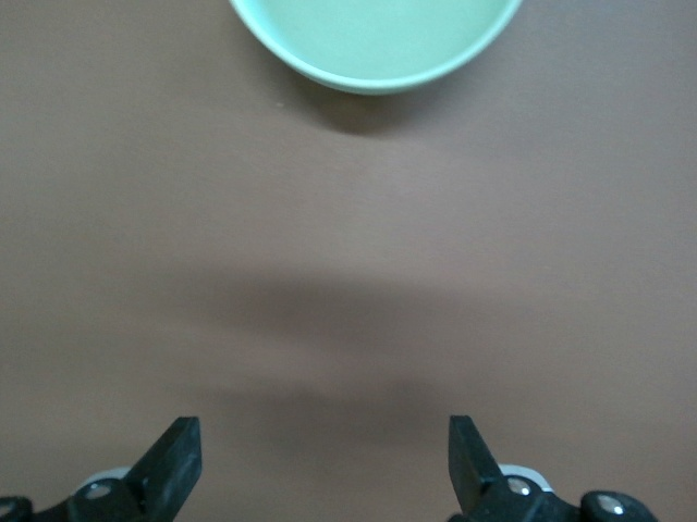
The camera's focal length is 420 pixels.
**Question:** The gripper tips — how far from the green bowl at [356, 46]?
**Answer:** roughly 17.9 cm

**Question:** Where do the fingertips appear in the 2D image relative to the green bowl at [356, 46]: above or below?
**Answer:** below

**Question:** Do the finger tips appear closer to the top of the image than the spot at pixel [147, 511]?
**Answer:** yes

